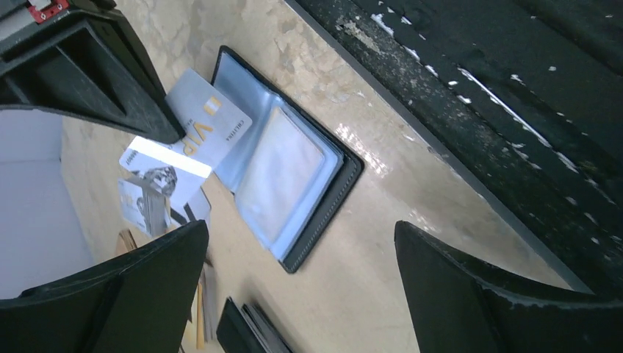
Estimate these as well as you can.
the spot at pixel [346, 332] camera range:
21 cm
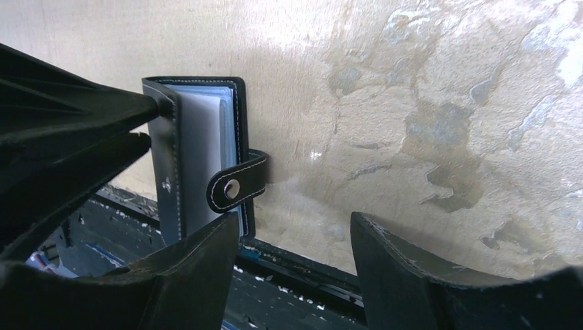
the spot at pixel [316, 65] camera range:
14 cm
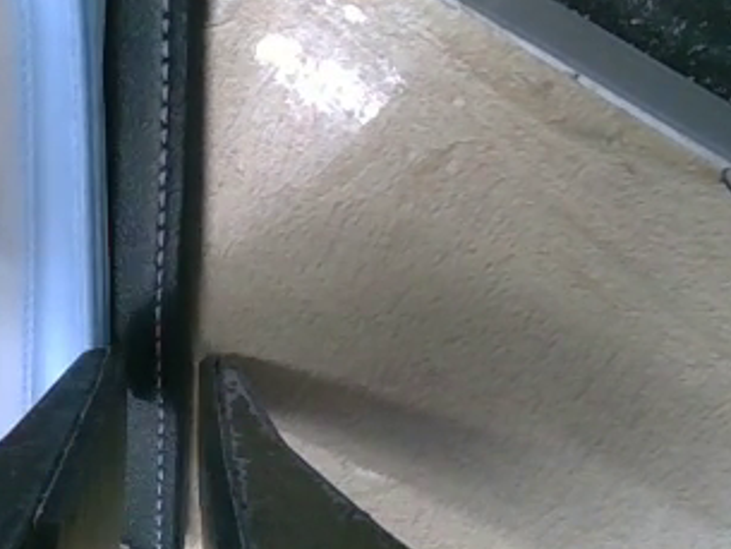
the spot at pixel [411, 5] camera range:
12 cm
